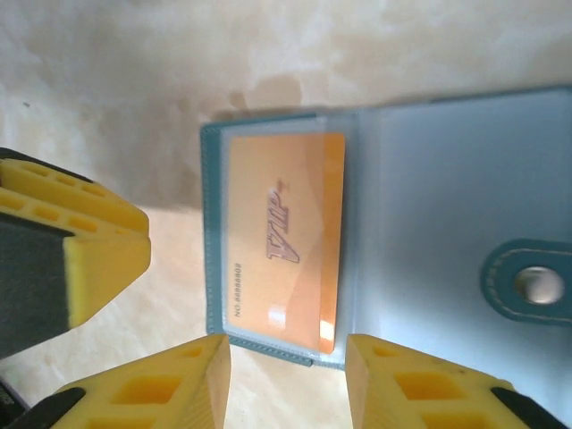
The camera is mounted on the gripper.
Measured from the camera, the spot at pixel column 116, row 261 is 5.1 in away.
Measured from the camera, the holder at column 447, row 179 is 4.4 in away.
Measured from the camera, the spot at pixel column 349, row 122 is 5.3 in away.
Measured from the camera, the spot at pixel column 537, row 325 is 4.0 in away.
